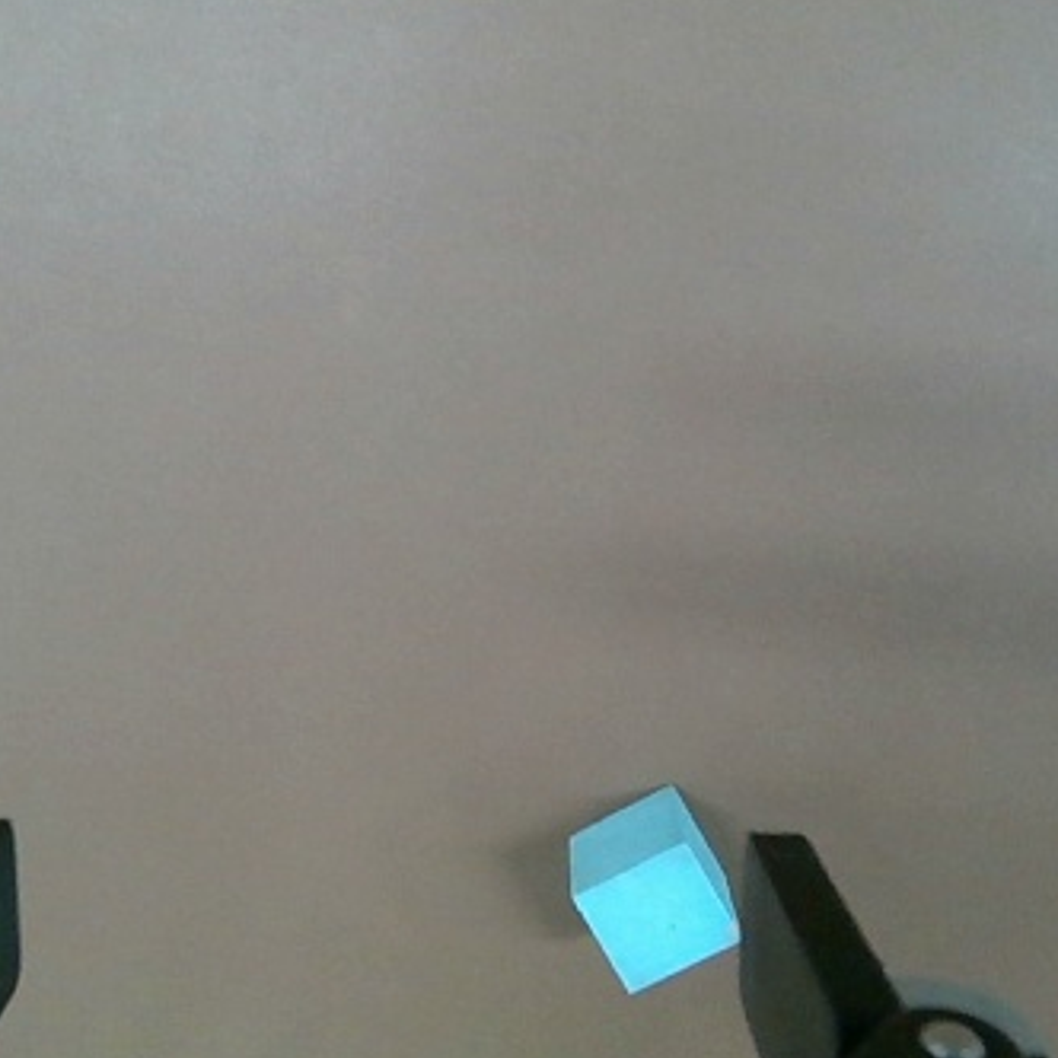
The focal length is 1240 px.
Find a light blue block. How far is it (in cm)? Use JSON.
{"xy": [658, 887], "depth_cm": 57.5}
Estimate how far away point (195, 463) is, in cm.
61.5
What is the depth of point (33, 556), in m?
0.63
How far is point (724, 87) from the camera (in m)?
0.57
